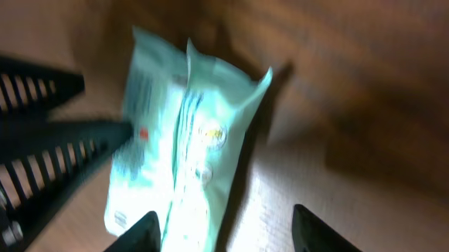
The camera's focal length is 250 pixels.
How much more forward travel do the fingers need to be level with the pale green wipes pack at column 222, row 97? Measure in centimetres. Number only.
3
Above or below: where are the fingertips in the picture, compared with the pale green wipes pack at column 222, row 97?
below
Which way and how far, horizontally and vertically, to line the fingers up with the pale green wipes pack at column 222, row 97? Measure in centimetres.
right: 0, then up: 4
